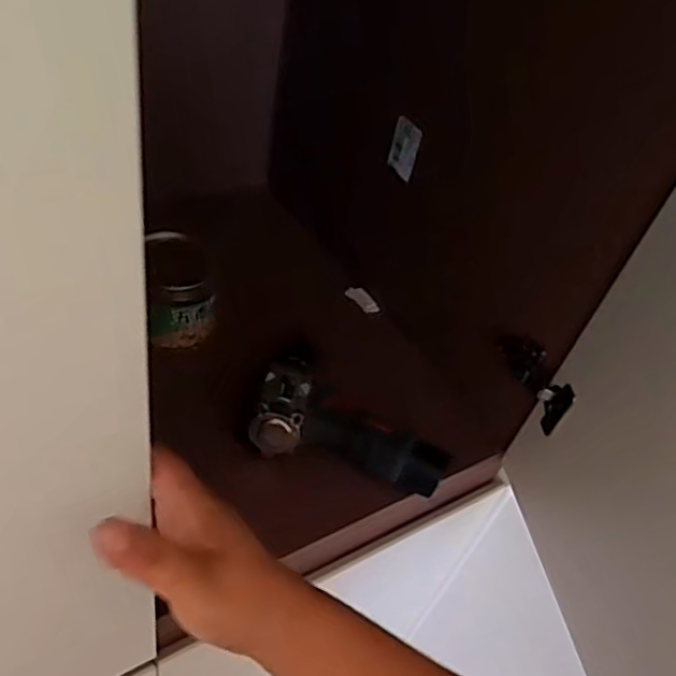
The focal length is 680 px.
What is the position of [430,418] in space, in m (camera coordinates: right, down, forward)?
(0.117, 0.106, 0.849)

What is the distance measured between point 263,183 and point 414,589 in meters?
0.640

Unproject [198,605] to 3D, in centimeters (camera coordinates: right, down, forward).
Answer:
(-7.2, 13.8, 33.4)

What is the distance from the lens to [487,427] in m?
0.790

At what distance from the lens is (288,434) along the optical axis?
2.185 feet

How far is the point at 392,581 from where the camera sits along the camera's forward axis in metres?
0.904

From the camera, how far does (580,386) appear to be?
0.638 m

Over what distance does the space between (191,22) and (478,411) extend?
0.635 meters

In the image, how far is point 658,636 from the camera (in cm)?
53.5

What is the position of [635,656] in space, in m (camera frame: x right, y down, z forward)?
(0.260, 0.278, 0.556)

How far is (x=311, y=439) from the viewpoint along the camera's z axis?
710 millimetres

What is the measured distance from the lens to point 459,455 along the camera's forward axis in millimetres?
823

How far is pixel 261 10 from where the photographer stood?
3.190 feet

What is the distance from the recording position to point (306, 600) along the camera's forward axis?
38.4 cm
